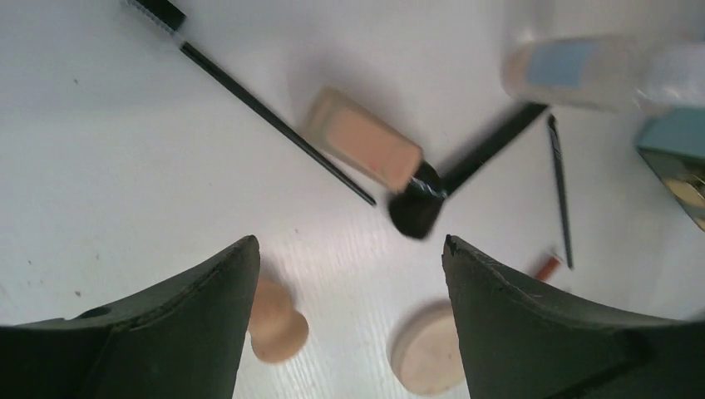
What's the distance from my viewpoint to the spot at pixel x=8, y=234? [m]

0.182

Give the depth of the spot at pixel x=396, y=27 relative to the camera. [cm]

21.3

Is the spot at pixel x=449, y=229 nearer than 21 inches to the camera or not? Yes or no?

Yes.

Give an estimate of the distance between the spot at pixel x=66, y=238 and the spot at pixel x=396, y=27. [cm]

22.0

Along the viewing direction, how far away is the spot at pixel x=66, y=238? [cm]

19.1

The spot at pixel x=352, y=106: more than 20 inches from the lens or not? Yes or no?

No.

